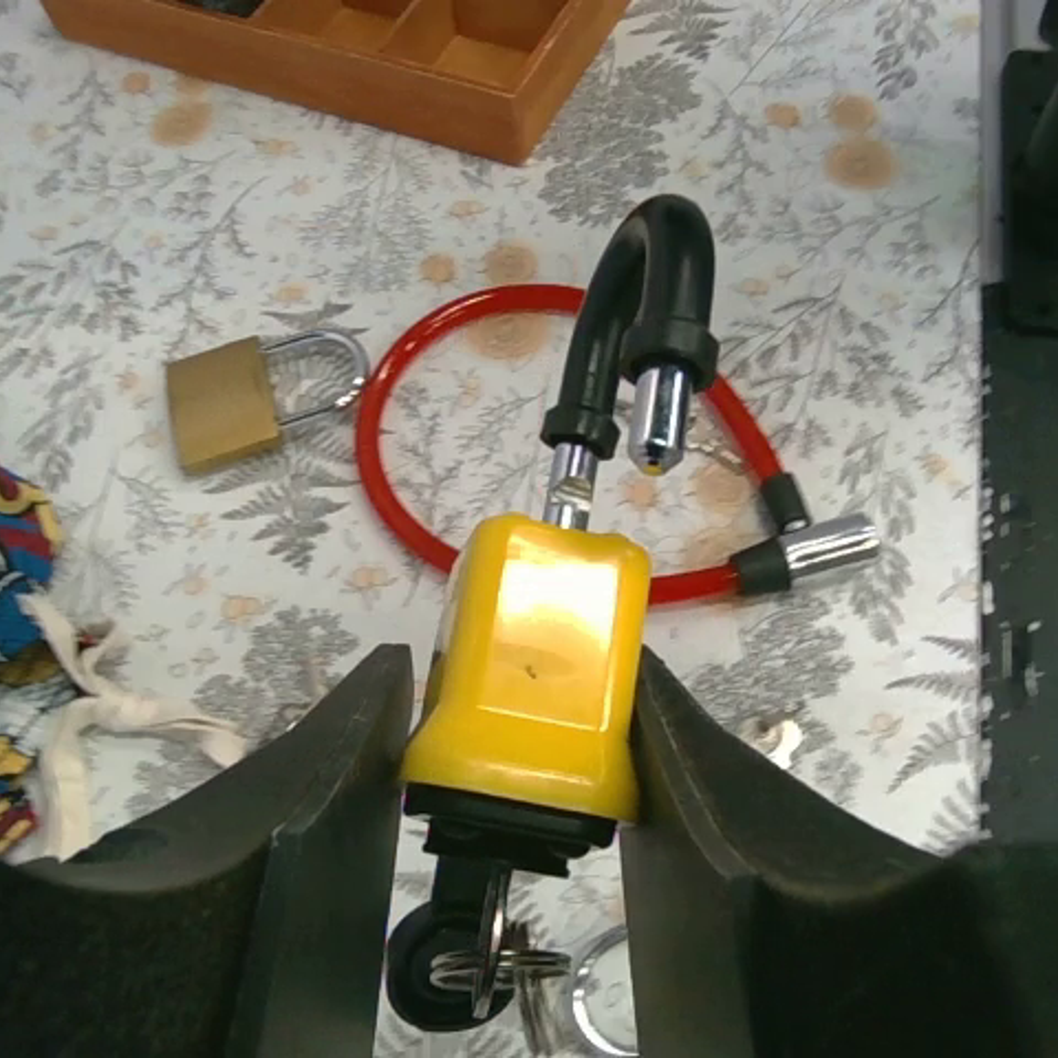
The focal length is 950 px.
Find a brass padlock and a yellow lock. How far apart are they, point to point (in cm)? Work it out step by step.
Brass padlock: at (225, 419), depth ≈ 45.9 cm
Yellow lock: at (523, 728), depth ≈ 10.5 cm
Offset across the image ≈ 16.5 cm
Depth offset = 45.9 - 10.5 = 35.4 cm
Distance = sqrt(offset across the image^2 + depth offset^2) = sqrt(16.5^2 + 35.4^2) = 39.1 cm
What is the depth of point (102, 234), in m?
0.542
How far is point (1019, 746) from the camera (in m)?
0.377
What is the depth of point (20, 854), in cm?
38.7
